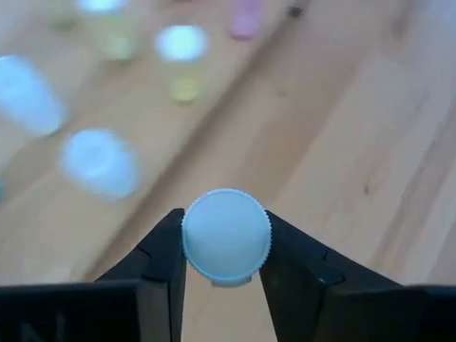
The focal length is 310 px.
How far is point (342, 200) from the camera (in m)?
0.275
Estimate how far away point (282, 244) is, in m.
0.078
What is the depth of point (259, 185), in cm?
27.9
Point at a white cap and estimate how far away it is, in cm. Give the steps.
Location: (226, 227)
Edge pixels: (194, 203), (259, 268)
Size in pixels = √((259 - 194)² + (268 - 203)²) = 92 px
Real size ≈ 2.6 cm
Distance from the camera = focal length × real size / size in pixels = 310 × 2.6 / 92 = 8.8 cm
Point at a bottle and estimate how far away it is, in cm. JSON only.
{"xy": [182, 43], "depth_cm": 19.5}
